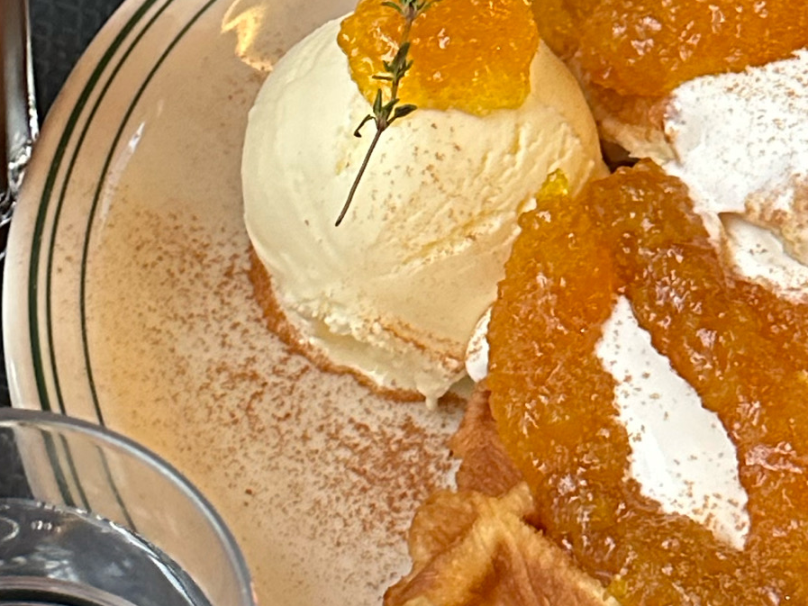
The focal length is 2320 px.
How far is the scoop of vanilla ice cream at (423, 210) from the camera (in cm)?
38.5
